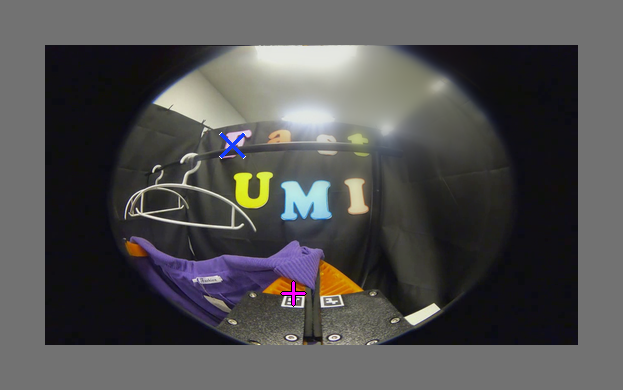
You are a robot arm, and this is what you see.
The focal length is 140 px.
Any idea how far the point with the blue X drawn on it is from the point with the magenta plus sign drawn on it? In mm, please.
Around 1279 mm
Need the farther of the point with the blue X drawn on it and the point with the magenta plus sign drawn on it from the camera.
The point with the blue X drawn on it
